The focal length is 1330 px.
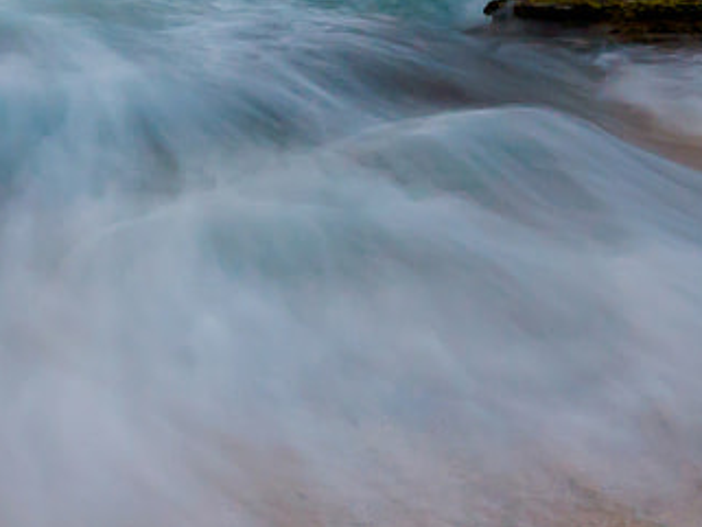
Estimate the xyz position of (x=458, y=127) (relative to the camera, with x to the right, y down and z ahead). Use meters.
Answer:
(0.39, -0.54, 5.16)

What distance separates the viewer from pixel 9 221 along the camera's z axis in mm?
4569

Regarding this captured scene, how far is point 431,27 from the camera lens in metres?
7.76

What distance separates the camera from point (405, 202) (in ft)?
14.9

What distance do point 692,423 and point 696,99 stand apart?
306cm

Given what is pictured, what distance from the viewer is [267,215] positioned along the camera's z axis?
436cm

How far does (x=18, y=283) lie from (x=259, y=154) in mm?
1579

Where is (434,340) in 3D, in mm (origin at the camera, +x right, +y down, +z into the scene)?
(199, 187, 3549)

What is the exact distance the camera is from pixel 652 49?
6.52m

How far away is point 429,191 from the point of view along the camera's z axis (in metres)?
4.65

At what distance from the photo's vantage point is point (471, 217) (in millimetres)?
4438

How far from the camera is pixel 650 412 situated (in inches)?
124

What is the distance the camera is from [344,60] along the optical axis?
22.7 feet

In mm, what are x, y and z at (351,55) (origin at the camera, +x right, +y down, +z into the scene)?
(-30, -1114, 6990)
